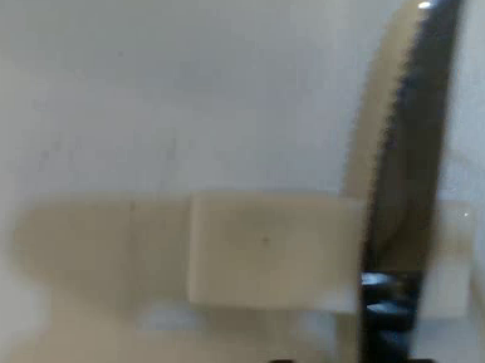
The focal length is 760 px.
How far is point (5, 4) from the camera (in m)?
0.220
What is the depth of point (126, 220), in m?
0.222
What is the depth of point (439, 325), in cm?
21.5
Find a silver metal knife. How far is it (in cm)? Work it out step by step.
Pixel: (396, 251)
Edges: (365, 235), (430, 245)
Size in the image = sqrt((430 - 365)^2 + (245 - 235)^2) = 66 px
Physical size ≈ 1.7 cm
Depth = focal length * physical size / size in the image = 760 * 1.7 / 66 = 19.6 cm
